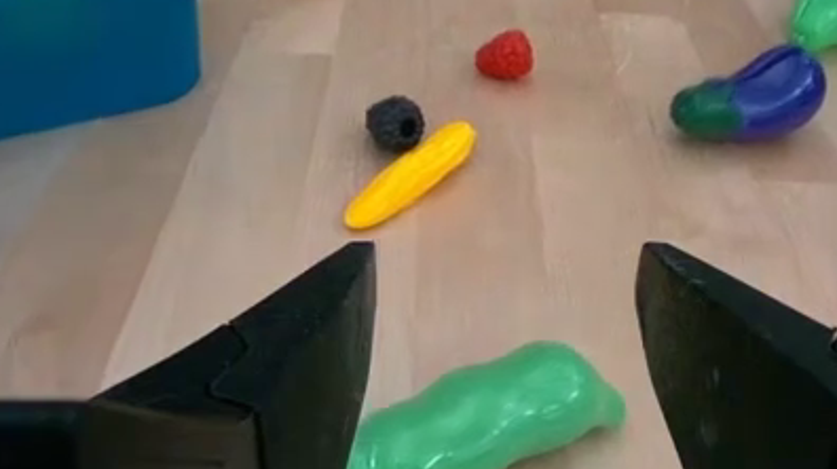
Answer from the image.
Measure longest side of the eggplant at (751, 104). 65 mm.
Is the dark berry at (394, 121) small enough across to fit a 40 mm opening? Yes.
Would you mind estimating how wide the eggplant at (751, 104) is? 32 mm.
